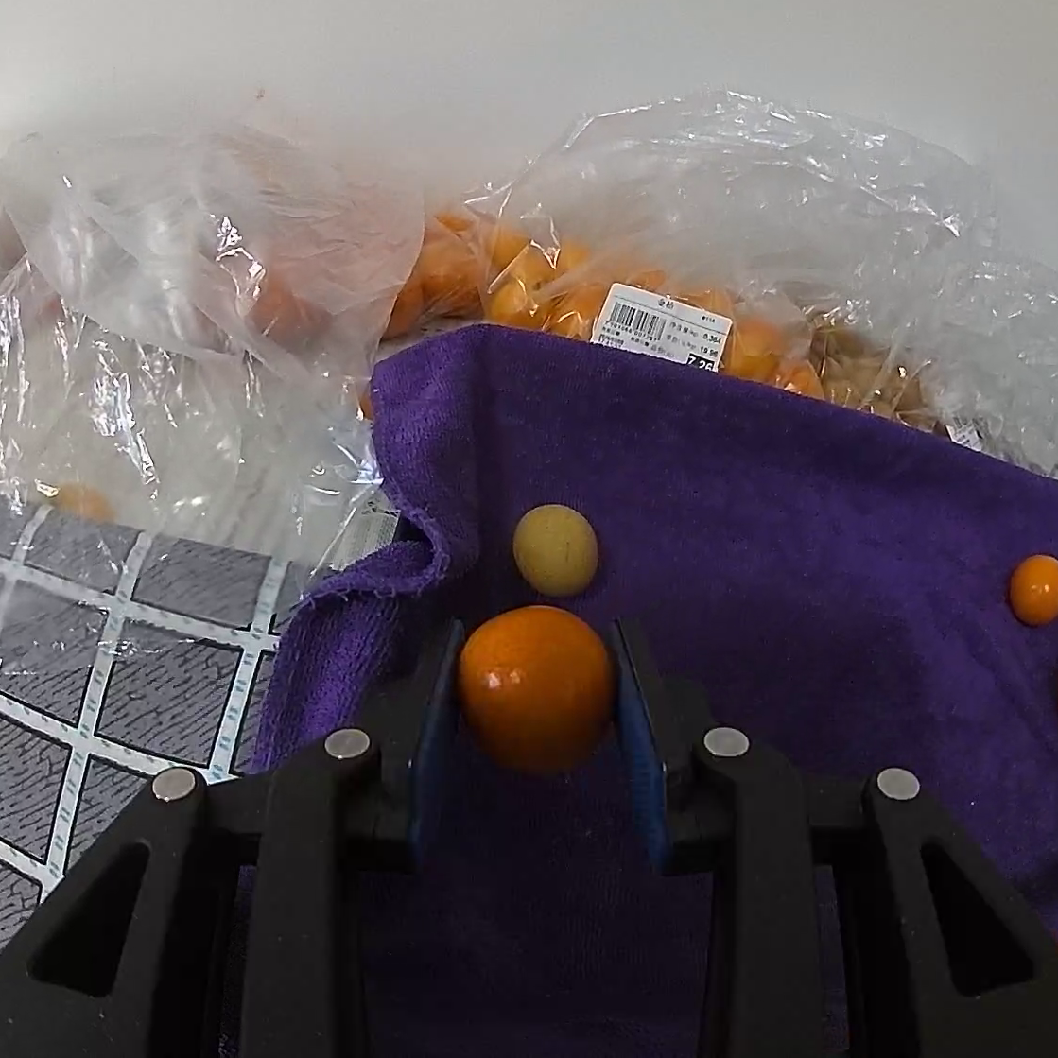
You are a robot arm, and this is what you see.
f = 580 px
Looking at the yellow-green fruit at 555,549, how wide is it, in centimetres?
2.3 centimetres.

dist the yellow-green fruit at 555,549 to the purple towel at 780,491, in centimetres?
10.8 centimetres.

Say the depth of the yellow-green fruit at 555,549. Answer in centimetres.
15.3 centimetres.

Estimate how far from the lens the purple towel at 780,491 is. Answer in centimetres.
21.1 centimetres.

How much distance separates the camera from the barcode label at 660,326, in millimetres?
245 millimetres.

